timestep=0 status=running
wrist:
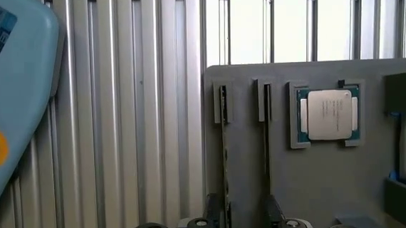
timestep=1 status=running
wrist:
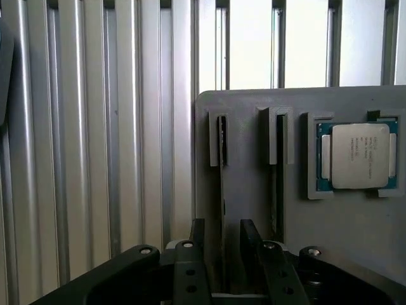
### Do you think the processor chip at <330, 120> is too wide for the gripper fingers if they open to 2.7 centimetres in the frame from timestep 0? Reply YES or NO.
YES

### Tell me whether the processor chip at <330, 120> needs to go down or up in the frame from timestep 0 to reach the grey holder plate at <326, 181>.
down

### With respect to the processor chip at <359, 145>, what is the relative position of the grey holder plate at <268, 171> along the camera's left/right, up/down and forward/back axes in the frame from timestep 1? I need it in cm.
left 5.5, down 1.8, forward 1.6

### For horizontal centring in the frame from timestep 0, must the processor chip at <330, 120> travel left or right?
left

